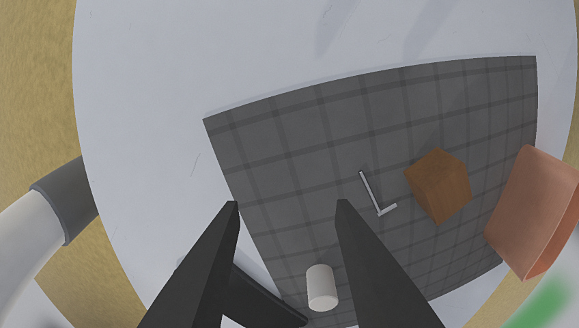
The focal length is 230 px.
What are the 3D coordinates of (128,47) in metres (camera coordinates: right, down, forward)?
(-0.118, -0.085, 0.122)

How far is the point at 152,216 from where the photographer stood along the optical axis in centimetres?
17.5

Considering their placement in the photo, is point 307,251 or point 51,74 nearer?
point 307,251

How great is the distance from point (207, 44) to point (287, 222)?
139 millimetres

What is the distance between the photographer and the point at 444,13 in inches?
4.45

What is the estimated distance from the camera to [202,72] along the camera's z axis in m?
0.132

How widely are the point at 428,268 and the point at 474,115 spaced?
168mm

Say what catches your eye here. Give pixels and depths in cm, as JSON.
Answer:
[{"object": "cylinder", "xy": [321, 288], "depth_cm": 16.3}, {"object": "phone", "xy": [257, 305], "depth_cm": 20.3}, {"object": "block", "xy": [439, 184], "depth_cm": 12.2}, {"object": "bin", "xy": [527, 212], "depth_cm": 12.9}, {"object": "hex key", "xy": [373, 196], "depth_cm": 16.0}]

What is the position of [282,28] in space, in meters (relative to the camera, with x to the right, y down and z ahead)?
(-0.004, -0.083, 0.123)

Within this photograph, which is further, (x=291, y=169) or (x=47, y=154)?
(x=47, y=154)

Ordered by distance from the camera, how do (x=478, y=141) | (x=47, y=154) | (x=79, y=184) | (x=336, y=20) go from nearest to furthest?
(x=336, y=20)
(x=478, y=141)
(x=79, y=184)
(x=47, y=154)

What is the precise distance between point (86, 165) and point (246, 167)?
0.163 m

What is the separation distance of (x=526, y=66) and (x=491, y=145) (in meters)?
0.093

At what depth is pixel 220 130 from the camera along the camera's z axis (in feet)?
0.475

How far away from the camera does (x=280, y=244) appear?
0.592 ft

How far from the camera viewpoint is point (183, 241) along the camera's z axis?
0.184m

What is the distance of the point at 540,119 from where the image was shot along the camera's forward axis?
0.452 feet

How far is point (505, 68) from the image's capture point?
12.2 cm
